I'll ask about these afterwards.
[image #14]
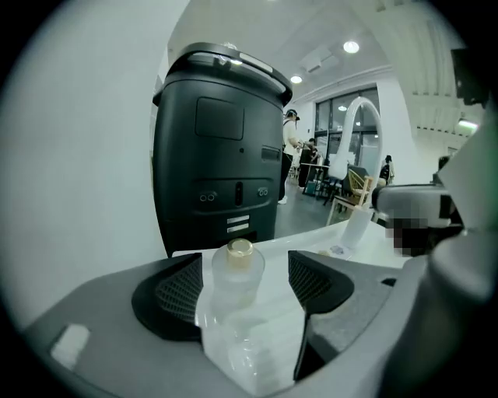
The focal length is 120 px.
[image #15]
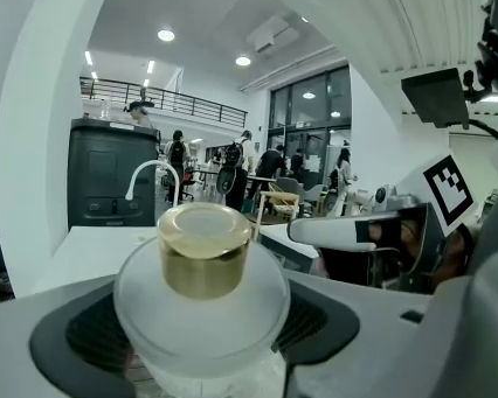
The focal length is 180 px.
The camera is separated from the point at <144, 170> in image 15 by 3 feet.
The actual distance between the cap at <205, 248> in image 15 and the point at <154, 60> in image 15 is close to 22 feet.
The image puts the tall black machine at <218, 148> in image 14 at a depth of 1 foot.
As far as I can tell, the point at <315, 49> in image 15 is 14 feet from the camera.
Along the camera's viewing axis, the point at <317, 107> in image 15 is 17 feet out.
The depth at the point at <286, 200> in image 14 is 7 feet.
